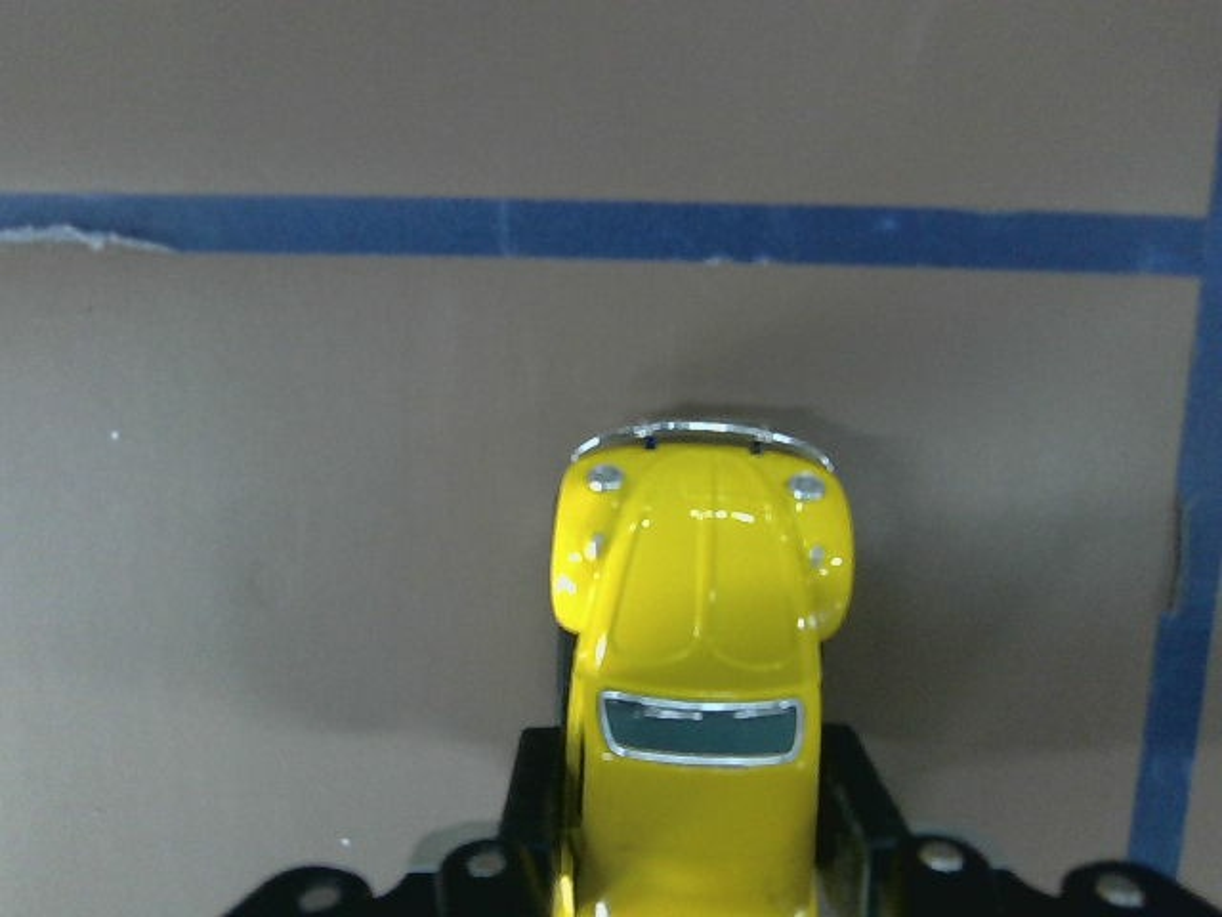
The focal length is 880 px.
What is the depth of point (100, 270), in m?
0.157
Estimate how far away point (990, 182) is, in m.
0.151
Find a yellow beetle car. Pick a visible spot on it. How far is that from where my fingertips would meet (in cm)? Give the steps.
Where the fingertips would meet: at (684, 779), depth ≈ 16.0 cm
Yellow beetle car: at (701, 633), depth ≈ 12.6 cm
Ahead = object depth - fingertip depth = 12.6 - 16.0 = -3.4 cm
Right of the fingertips ≈ 0.0 cm
Down from the fingertips ≈ -3.3 cm
Total distance = √(ahead² + right² + down²) = √((-3.4)² + 0.0² + (-3.3)²) = 4.7 cm
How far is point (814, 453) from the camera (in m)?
0.155
